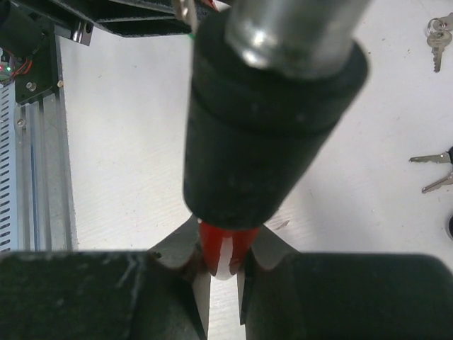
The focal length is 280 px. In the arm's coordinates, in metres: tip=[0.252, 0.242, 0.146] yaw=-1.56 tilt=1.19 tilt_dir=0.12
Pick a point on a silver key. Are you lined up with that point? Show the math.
Silver key: at (437, 40)
Spot straight below the gripper: (261, 227)
Gap right in the picture ≈ 0.182 m
Gap up in the picture ≈ 0.176 m
Picture right, in the arm's axes = (cos(yaw), sin(yaw)) = (cos(-1.56), sin(-1.56)) = (0.011, -1.000)
Picture up, in the arm's axes = (-sin(yaw), cos(yaw)) = (1.000, 0.011)
Move = gap right × picture right + gap up × picture up = 0.182 × (0.011, -1.000) + 0.176 × (1.000, 0.011) = (0.178, -0.180) m
New position = tip + move = (0.252, 0.242) + (0.178, -0.180) = (0.430, 0.062) m
Length of the move = √(0.178² + (-0.180)²) = 0.253 m
Lined up (within 0.02 m)? 0.253 ≥ 0.02, so no
